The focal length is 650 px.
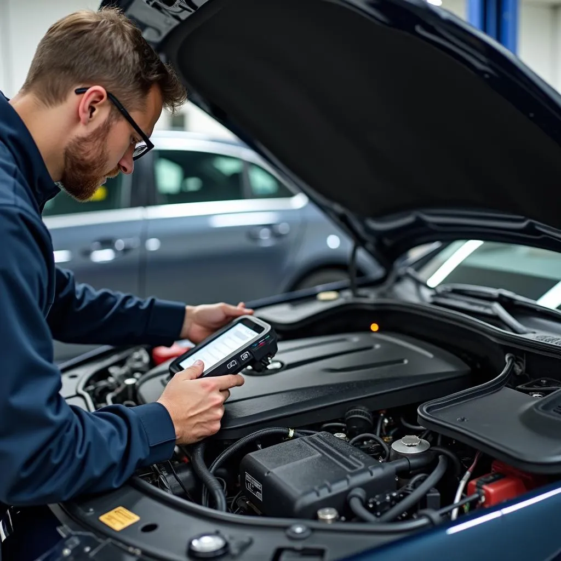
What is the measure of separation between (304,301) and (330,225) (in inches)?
77.4

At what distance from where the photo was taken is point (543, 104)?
4.30 ft

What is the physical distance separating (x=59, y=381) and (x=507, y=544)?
2.69ft

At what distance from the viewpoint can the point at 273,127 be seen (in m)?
2.06

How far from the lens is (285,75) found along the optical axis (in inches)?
70.8

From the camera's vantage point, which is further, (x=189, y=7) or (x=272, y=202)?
(x=272, y=202)

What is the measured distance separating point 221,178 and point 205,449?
2939 millimetres

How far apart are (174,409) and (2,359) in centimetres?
37

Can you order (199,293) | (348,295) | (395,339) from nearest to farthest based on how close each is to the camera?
(395,339), (348,295), (199,293)

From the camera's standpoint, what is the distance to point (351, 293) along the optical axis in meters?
2.41

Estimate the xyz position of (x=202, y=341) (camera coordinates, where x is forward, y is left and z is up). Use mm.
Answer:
(1758, 211, -165)

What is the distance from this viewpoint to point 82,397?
5.78 feet

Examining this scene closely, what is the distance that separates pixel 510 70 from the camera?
1300 mm

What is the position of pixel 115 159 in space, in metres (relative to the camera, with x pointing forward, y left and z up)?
(1.44, 0.37, 0.27)

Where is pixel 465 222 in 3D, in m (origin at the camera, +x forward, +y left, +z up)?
(2.05, -0.59, 0.18)

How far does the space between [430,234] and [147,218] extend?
2088 mm

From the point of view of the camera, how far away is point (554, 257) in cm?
212

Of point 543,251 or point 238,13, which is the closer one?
point 238,13

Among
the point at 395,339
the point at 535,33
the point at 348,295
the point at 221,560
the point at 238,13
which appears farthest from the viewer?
the point at 535,33

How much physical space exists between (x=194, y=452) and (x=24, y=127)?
0.75 meters

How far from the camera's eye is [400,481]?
133 cm

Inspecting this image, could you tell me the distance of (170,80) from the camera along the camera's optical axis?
1531 mm
